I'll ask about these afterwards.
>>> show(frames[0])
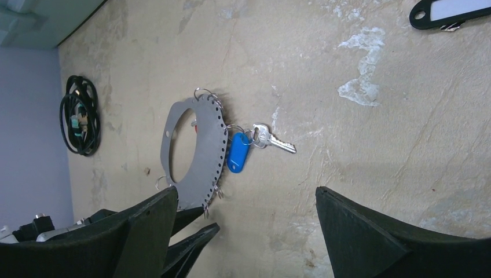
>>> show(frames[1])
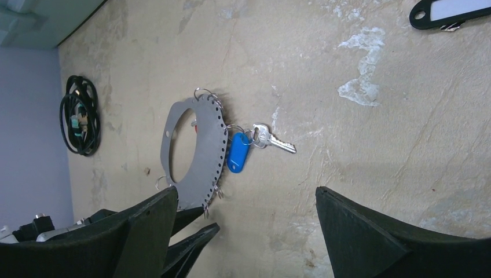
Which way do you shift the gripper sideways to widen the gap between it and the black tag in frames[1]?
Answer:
left
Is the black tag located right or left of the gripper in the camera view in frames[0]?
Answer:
right
